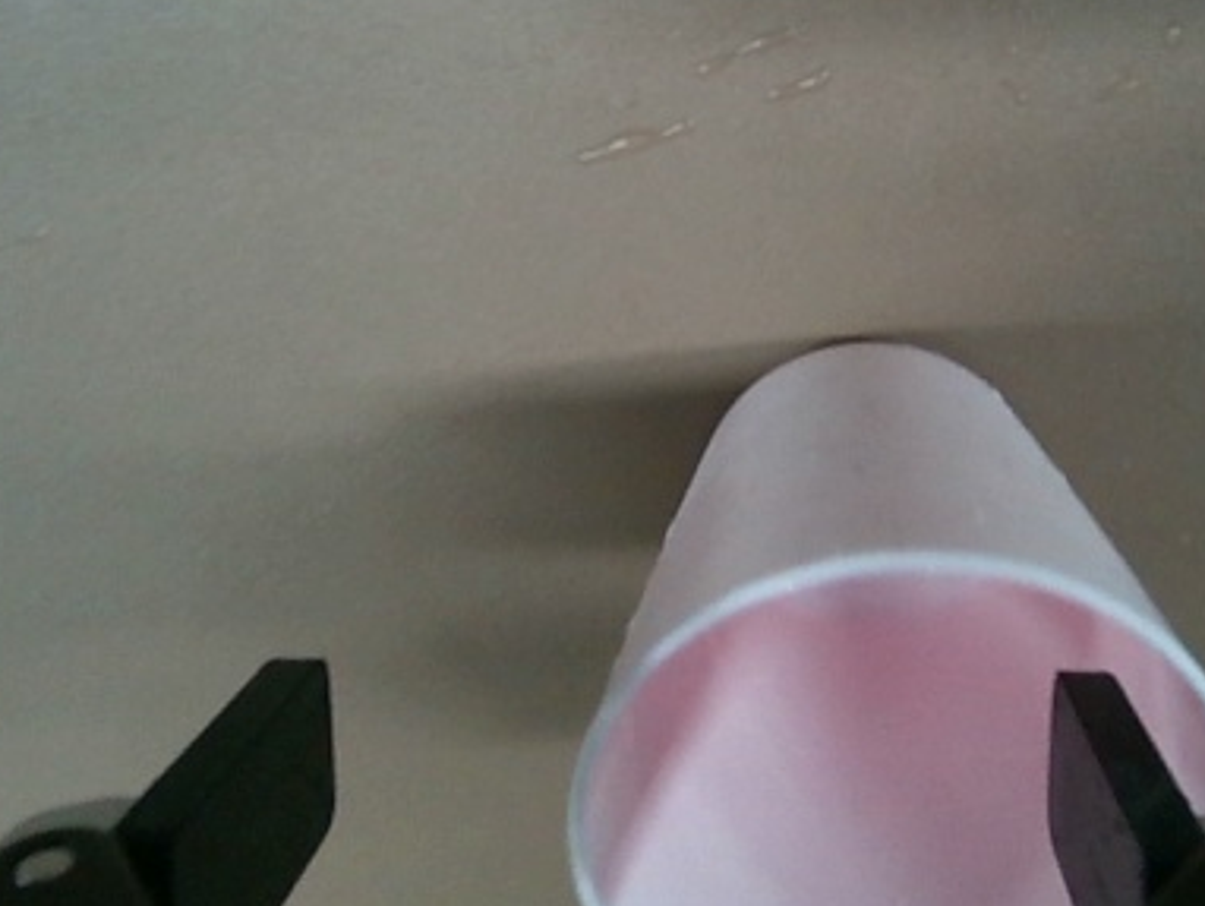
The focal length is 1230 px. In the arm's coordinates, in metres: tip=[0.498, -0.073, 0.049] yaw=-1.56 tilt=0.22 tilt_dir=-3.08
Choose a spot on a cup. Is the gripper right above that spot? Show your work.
Cup: pixel (812, 765)
Going straight down, the gripper lands at: (699, 655)
Error right in the image ~ 0.017 m
Error up in the image ~ -0.021 m
Image right, in the arm's axes = (cos(yaw), sin(yaw)) = (cos(-1.56), sin(-1.56)) = (0.011, -1.000)
Image up, in the arm's axes = (-sin(yaw), cos(yaw)) = (1.000, 0.011)
Move = error right * image right + error up * image up = 0.017 * (0.011, -1.000) + (-0.021) * (1.000, 0.011) = (-0.021, -0.017) m
Goal = tip + move = (0.498, -0.073) + (-0.021, -0.017) = (0.477, -0.090) m
Length of the move = sqrt((-0.021)**2 + (-0.017)**2) = 0.027 m
Lined up (within 0.02 m)? 0.027 >= 0.02, so no
